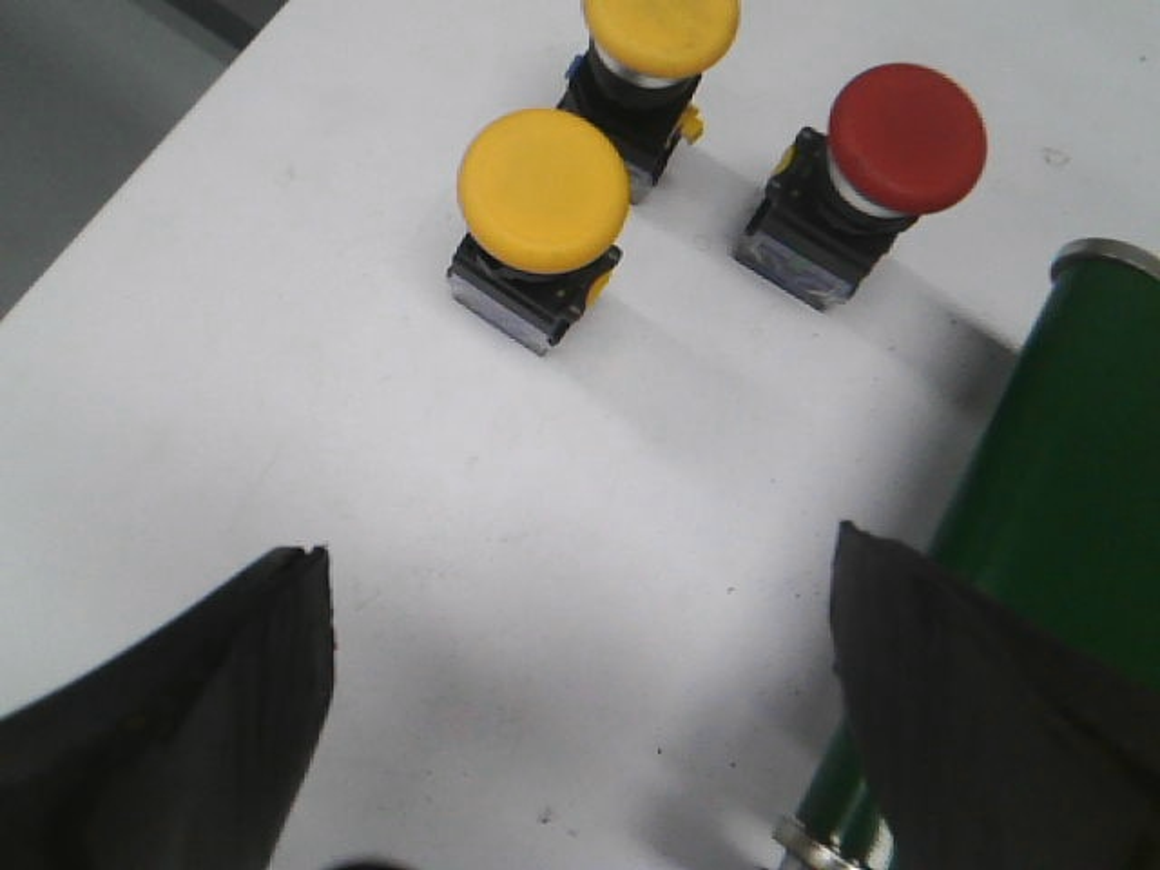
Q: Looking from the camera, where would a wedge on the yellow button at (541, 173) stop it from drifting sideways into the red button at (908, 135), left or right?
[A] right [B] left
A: A
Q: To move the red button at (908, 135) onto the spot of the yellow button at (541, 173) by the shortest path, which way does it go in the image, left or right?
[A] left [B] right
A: A
